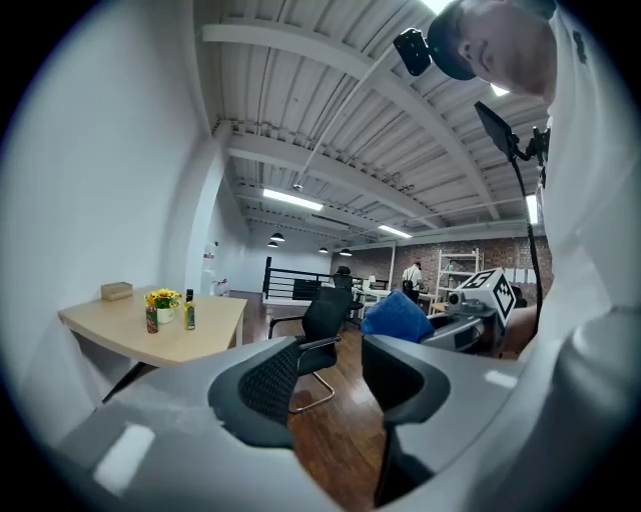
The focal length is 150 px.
The distance between the lens and the surface at 339,213 is 4.36 meters.
With the surface at 194,253 set to zero depth, the surface at 283,332 sits at 0.87 meters.
Measured from the camera, the surface at 233,214 is 3.80 meters away.
The camera sees the surface at 433,253 at a depth of 3.99 meters.
